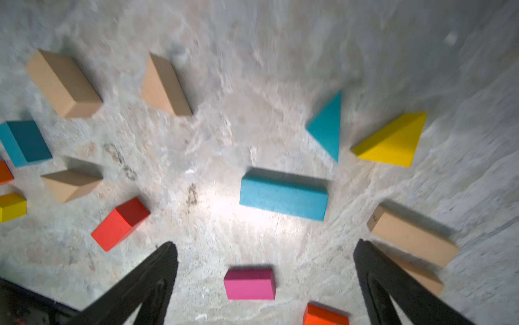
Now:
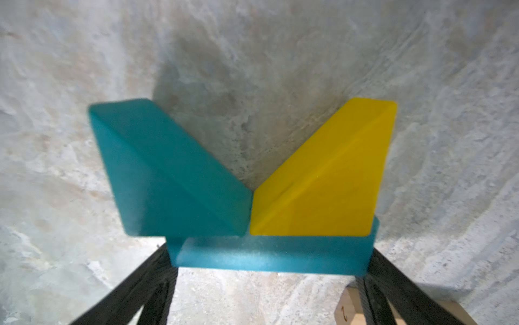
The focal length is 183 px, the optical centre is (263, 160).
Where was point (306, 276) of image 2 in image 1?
[364, 192]
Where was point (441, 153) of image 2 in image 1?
[458, 135]
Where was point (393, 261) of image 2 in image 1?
[419, 196]
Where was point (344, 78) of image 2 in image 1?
[414, 84]
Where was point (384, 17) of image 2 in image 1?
[440, 61]
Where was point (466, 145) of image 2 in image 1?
[473, 133]
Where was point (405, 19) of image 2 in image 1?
[449, 64]
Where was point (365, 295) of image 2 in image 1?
on the gripper
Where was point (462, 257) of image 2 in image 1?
[462, 206]
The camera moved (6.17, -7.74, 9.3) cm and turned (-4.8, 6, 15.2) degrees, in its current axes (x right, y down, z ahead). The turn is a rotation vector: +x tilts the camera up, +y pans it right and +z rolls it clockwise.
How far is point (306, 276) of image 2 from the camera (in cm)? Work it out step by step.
Same point in image 1: (364, 192)
Lens distortion: small, but non-square pixels can throw off triangulation
Estimated depth: about 11.0 cm
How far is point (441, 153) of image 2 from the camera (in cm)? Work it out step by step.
Same point in image 1: (458, 135)
Lens distortion: small
Without the rotation = (458, 135) rotated by (4.8, -6, -15.2) degrees = (411, 78)
Shift in y = 78 - 153 = -75 px
Pixels from centre = 78 - 160 = -82 px
Depth = (focal length * move down - pixels from centre * move ahead) / shift = (183 * (-7.74) - (-82) * 9.3) / (-75) = (-1416.42 - (-762.6)) / (-75) = -653.82 / (-75) = 8.7 cm
